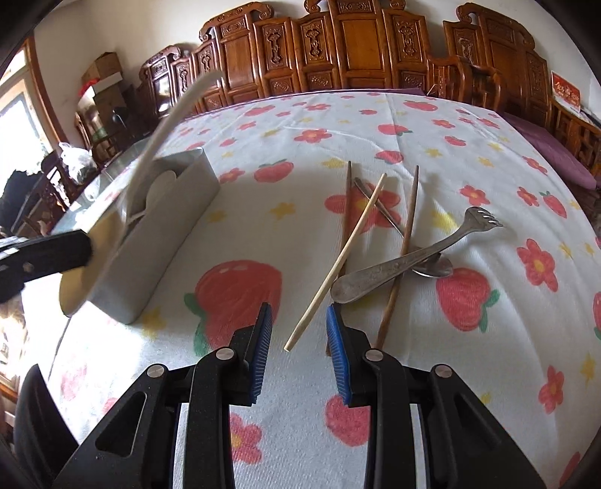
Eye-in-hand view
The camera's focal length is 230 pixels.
Estimate how far from the lens the spot at pixel (289,232) is.
[A] 30.7 cm
[B] 19.5 cm
Answer:
B
How far back from the lens is the spot at pixel (380,157)?
[A] 46.4 cm
[B] 24.9 cm
[C] 86.4 cm
Answer:
B
The spot at pixel (271,298) is how far from the spot at pixel (431,359)?
[A] 4.7 cm
[B] 7.3 cm
[C] 3.0 cm
[D] 11.3 cm
Answer:
D
Need depth of the spot at pixel (117,279) from the camera.
[A] 14.1 cm
[B] 50.3 cm
[C] 26.7 cm
[D] 94.7 cm
Answer:
A
Is distance camera to the spot at pixel (271,298) smaller than 20 cm?
[A] No
[B] Yes
Answer:
B
Estimate how far from the lens the spot at pixel (431,359) is.
[A] 11.0 cm
[B] 17.6 cm
Answer:
A
Say the depth of the spot at pixel (299,172).
[A] 46.9 cm
[B] 25.5 cm
Answer:
B
